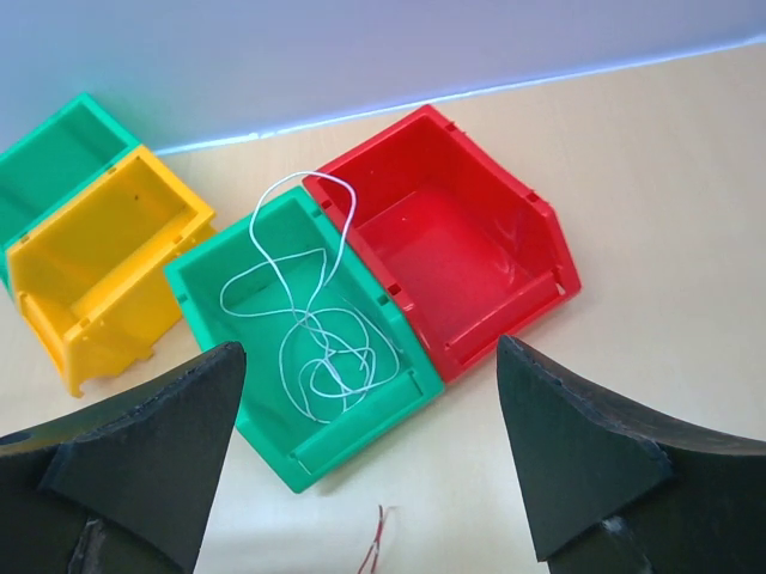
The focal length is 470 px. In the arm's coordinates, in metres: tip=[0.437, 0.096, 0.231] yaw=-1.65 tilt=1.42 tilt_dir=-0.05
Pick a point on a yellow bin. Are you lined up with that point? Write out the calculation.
Yellow bin: at (91, 289)
Spot straight below the gripper: (438, 470)
Error right in the image ≈ -0.316 m
Error up in the image ≈ 0.172 m
Image right, in the arm's axes = (cos(yaw), sin(yaw)) = (cos(-1.65), sin(-1.65)) = (-0.079, -0.997)
Image up, in the arm's axes = (-sin(yaw), cos(yaw)) = (0.997, -0.079)
Move = error right × image right + error up × image up = -0.316 × (-0.079, -0.997) + 0.172 × (0.997, -0.079) = (0.196, 0.301) m
New position = tip + move = (0.437, 0.096) + (0.196, 0.301) = (0.633, 0.397) m
Length of the move = √(0.196² + 0.301²) = 0.359 m
Lined up (within 0.02 m)? 0.359 ≥ 0.02, so no
